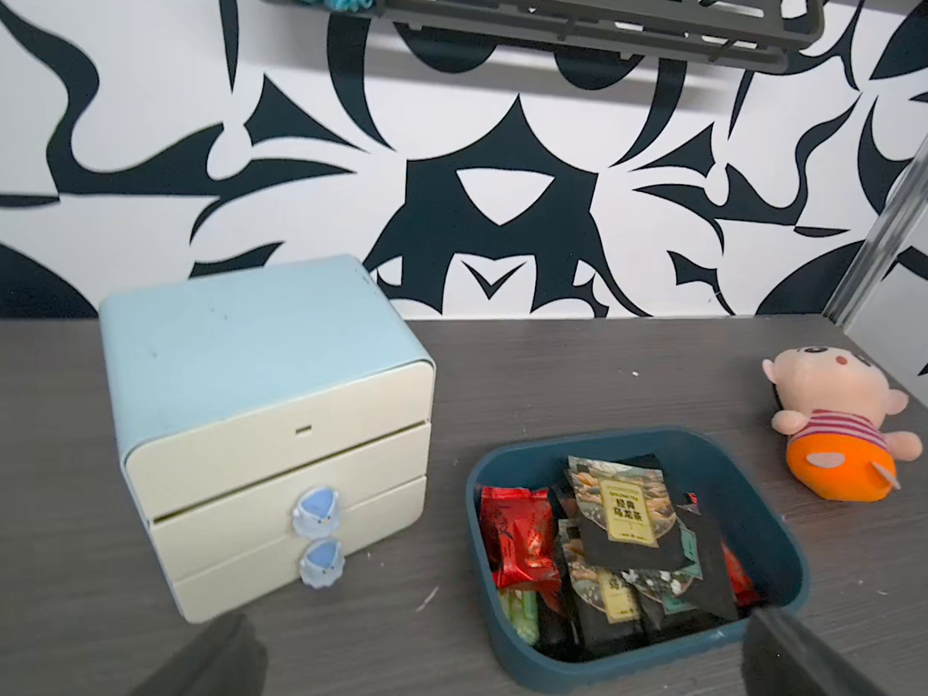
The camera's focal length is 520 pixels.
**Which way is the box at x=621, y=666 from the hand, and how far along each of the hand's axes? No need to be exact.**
8 cm to the right, 21 cm down and 13 cm forward, gripper frame.

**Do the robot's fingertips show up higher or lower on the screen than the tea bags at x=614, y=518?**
In the 2D image, the robot's fingertips appear lower than the tea bags at x=614, y=518.

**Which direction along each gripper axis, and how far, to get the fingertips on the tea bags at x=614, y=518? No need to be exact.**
In the end effector's frame, the offset from the fingertips to the tea bags at x=614, y=518 is 9 cm to the right, 18 cm down and 22 cm forward.

